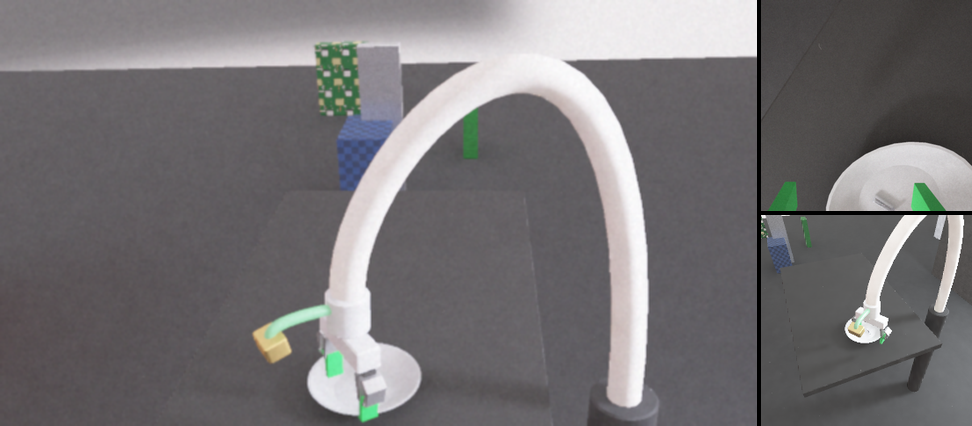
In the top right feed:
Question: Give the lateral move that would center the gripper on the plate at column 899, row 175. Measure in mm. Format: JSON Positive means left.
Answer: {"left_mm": -52}

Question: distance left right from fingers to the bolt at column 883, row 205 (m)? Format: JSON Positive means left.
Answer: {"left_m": -0.035}

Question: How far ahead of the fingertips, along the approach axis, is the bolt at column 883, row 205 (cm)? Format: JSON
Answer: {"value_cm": 3.8}

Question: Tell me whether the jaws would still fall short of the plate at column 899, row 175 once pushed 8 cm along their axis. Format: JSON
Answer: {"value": false}

